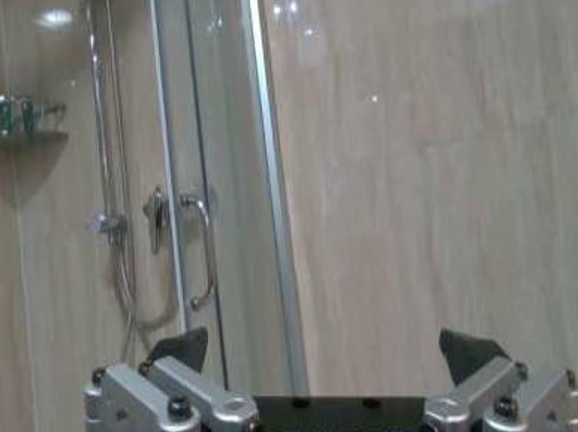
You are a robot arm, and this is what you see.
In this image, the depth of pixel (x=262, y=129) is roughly 124.9cm.
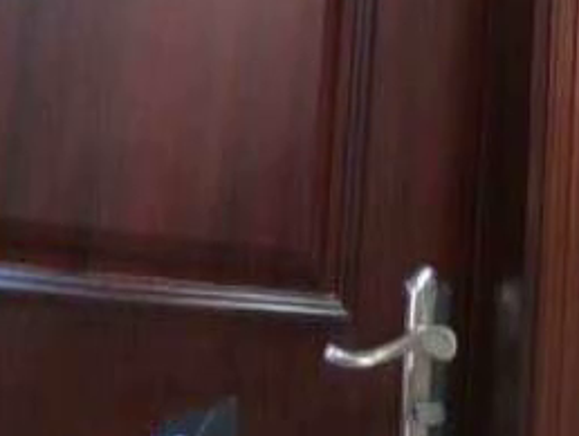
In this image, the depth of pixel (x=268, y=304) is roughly 63.0cm.
